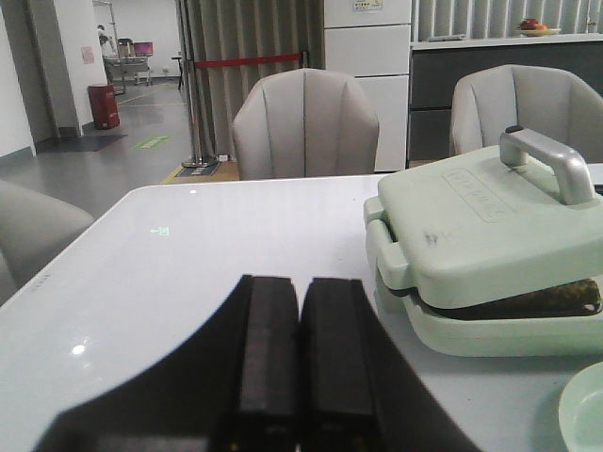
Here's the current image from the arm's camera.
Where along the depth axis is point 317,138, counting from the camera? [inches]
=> 61.4
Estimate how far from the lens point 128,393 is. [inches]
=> 2.7
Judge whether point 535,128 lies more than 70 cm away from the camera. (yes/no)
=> yes
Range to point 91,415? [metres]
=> 0.064
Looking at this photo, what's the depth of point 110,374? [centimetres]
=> 41.1
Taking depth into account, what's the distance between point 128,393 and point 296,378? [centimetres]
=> 2.7
